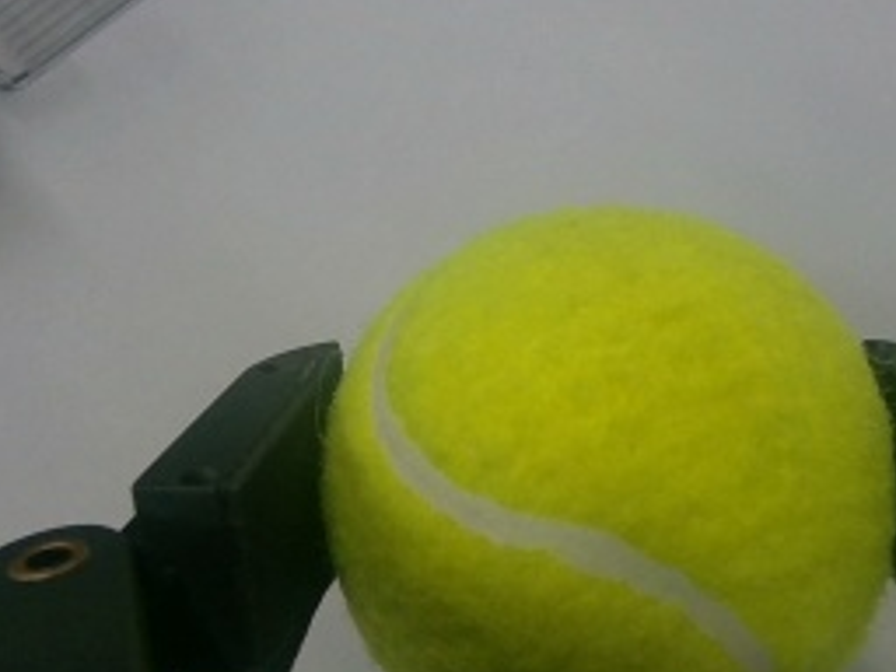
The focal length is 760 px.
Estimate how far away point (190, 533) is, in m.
0.069
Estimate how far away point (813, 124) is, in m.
0.185
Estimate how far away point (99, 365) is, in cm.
20.7
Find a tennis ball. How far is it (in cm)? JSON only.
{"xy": [610, 470], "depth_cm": 7.0}
